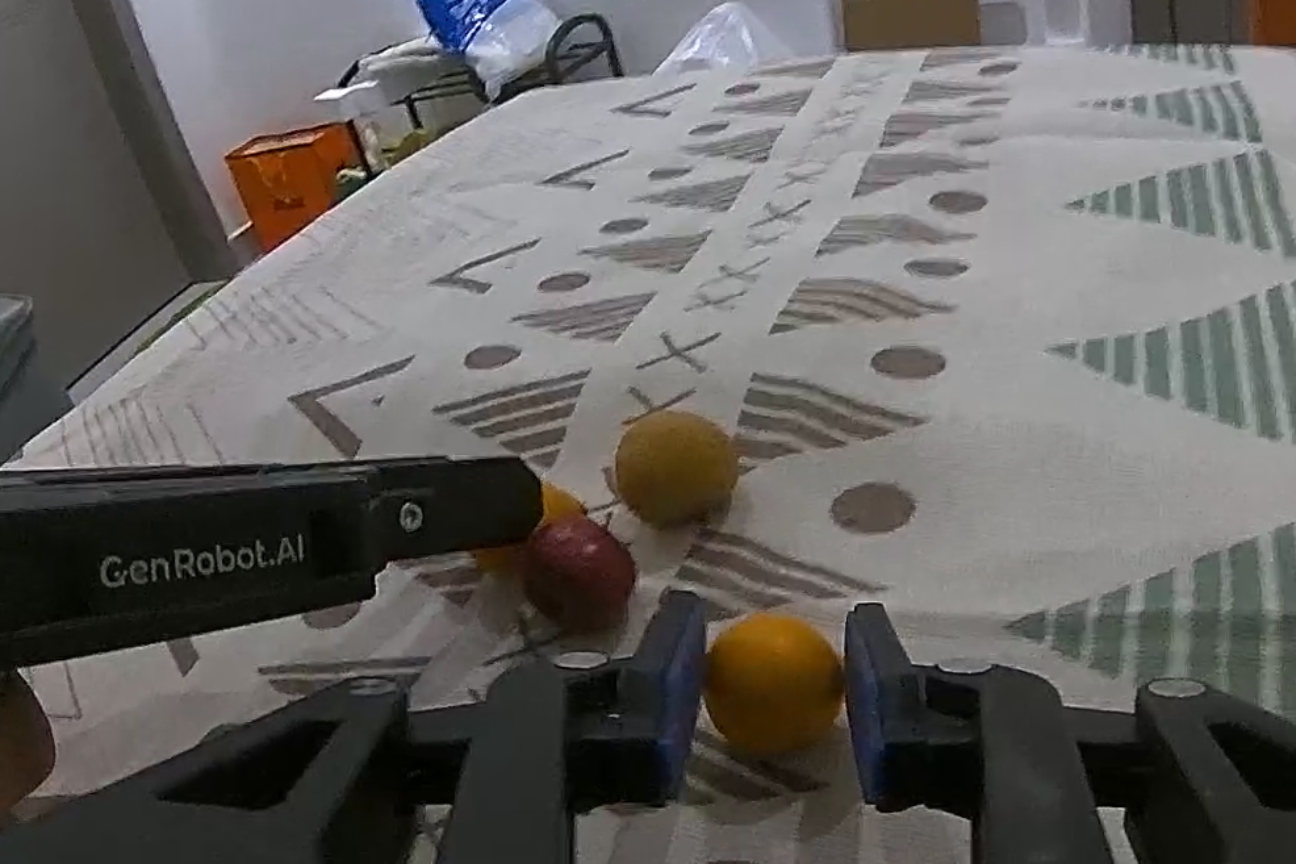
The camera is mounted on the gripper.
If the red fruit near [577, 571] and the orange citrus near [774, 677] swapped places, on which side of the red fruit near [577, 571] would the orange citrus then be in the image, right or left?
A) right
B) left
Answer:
B)
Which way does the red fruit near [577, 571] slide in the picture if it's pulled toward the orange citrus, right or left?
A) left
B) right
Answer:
B)
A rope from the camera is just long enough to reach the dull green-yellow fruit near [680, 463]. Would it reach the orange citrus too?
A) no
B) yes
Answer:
B)
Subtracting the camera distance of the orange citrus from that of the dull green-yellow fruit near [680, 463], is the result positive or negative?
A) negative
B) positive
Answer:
B)
